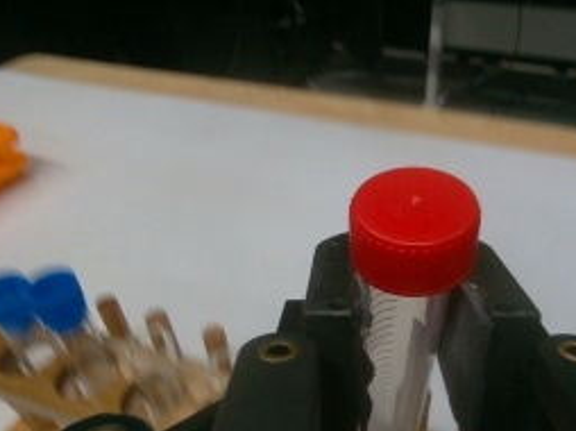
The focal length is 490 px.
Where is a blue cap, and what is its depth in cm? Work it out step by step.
Position in the image: (3, 293)
Edges: (0, 273), (8, 331)
Span in pixels = √((8 − 0)² + (331 − 273)²) = 59 px
True span ≈ 2.0 cm
Depth = focal length × true span / span in pixels = 490 × 2.0 / 59 = 16.6 cm
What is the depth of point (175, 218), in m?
0.393
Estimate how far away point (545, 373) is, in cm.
6.5
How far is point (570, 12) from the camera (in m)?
1.511
